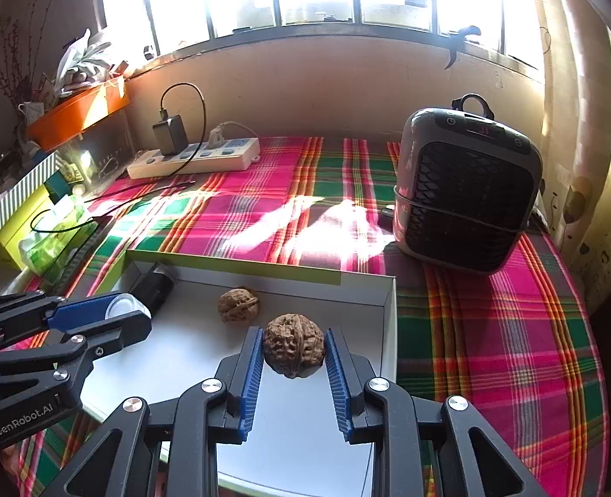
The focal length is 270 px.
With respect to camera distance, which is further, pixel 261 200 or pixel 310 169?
pixel 310 169

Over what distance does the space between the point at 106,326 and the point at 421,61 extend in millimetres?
530

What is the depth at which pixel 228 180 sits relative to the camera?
35.4 cm

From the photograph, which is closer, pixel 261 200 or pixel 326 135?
pixel 261 200

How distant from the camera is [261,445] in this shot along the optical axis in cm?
12.6

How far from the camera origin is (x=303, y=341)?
0.342ft

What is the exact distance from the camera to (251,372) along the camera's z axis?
84 mm

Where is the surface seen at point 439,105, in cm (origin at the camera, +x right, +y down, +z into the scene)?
(24.4, -26.0, 38.6)

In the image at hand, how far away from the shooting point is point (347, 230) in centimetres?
26.2

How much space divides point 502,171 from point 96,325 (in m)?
0.260

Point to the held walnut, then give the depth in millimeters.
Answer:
(293, 344), 103 millimeters

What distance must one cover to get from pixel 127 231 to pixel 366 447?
34.9 centimetres

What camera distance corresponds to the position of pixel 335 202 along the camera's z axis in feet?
0.980

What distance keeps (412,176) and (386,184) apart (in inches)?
6.07

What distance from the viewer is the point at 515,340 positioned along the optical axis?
0.523 feet

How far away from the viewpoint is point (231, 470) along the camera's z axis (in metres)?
0.112

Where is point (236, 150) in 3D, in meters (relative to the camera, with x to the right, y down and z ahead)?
(-0.101, -0.148, 0.371)
